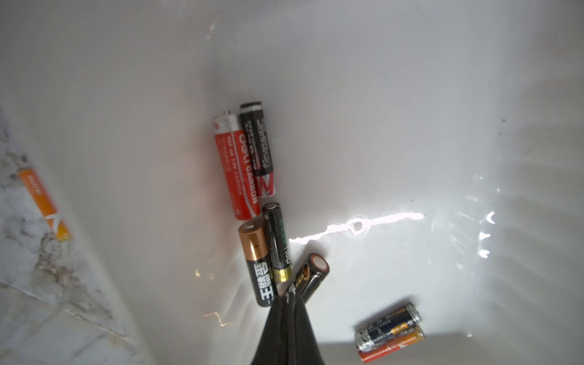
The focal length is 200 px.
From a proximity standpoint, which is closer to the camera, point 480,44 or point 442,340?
point 480,44

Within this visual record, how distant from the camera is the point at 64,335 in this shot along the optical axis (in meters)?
0.170

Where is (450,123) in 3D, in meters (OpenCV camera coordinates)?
(0.074, -0.028, 0.093)

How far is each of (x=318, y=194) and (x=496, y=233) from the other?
98 mm

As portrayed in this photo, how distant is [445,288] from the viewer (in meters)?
0.123

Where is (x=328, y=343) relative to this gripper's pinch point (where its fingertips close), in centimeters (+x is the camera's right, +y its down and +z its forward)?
(2.9, 5.1, 5.1)

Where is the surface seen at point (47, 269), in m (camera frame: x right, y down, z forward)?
(-0.173, 0.053, 0.147)

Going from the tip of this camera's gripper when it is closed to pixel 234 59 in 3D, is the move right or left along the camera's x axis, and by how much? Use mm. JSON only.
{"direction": "left", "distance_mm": 24}

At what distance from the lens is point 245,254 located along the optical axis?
11.1 cm

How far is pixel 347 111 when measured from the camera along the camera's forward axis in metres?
0.095

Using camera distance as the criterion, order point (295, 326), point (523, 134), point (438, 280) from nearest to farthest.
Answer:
point (295, 326) < point (523, 134) < point (438, 280)

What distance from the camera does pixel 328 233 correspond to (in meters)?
0.117

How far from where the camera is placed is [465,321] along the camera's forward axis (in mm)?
130

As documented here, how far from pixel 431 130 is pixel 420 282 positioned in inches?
3.28

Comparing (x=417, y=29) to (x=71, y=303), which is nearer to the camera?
(x=417, y=29)

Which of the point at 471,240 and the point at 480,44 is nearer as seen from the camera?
the point at 480,44

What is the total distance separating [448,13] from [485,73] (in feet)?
0.093

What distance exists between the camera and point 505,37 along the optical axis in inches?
3.27

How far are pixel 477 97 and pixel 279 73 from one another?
87 millimetres

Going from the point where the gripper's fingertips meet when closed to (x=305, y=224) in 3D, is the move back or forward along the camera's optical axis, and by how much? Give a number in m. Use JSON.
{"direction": "forward", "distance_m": 0.021}

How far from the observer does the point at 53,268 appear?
0.146m

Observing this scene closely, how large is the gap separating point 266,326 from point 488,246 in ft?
0.408

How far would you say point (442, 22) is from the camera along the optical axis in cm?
8.1

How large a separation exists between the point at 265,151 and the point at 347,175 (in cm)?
4.3

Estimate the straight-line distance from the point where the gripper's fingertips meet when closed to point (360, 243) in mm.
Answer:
52

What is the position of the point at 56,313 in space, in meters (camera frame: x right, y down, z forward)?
(-0.184, 0.090, 0.161)

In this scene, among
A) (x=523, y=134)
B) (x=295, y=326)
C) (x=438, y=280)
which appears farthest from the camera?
(x=438, y=280)
